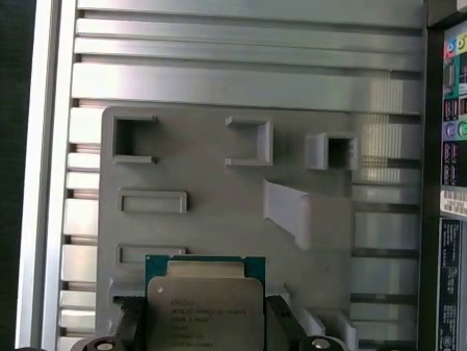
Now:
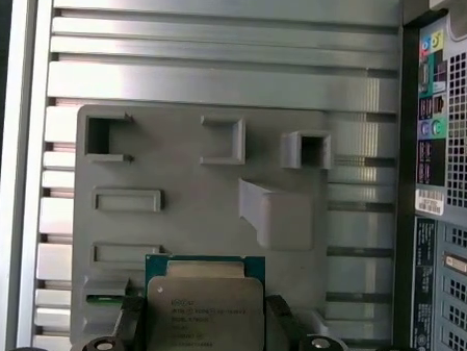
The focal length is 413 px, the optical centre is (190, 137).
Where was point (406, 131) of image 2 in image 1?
[430, 133]
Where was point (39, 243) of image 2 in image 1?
[63, 244]
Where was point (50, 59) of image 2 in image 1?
[74, 61]
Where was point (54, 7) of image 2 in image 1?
[78, 9]
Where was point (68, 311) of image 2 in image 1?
[93, 313]
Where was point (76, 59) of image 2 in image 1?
[100, 61]
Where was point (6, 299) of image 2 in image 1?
[31, 300]
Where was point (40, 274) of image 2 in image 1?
[64, 275]
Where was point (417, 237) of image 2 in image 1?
[442, 239]
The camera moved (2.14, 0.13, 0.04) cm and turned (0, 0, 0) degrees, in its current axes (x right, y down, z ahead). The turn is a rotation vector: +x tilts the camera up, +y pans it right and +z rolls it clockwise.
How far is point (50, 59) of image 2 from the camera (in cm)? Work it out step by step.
Match in image 1: (74, 61)
Lens distortion: small
Without the rotation = (74, 61) rotated by (0, 0, 0) degrees = (74, 61)
Shift in x = 74 - 50 = 24 px
Pixels from centre = 74 - 190 = -116 px
Depth = (focal length * move right - pixels from centre * move ahead) / shift = (413 * 2.14 - (-116) * 0.04) / 24 = (883.82 - (-4.64)) / 24 = 888.46 / 24 = 37.0 cm
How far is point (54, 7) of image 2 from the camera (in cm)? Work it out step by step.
Match in image 1: (78, 9)
Lens distortion: small
Without the rotation = (78, 9) rotated by (0, 0, 0) degrees = (78, 9)
Shift in x = 78 - 54 = 24 px
Pixels from centre = 78 - 190 = -112 px
Depth = (focal length * move right - pixels from centre * move ahead) / shift = (413 * 2.14 - (-112) * 0.04) / 24 = (883.82 - (-4.48)) / 24 = 888.3 / 24 = 37.0 cm
